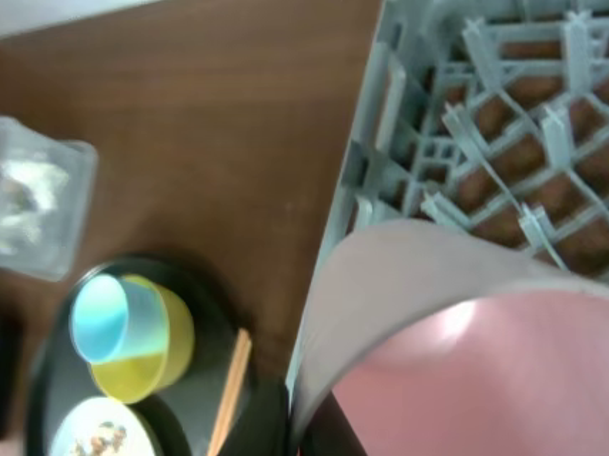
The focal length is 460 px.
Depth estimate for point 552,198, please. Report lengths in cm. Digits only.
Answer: 30.8
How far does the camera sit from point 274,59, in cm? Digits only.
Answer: 47.8
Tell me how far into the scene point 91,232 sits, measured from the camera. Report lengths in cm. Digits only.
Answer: 58.8
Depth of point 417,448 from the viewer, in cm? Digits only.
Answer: 14.1
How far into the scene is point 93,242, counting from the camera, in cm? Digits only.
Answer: 58.2
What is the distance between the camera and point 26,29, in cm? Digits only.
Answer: 80.0
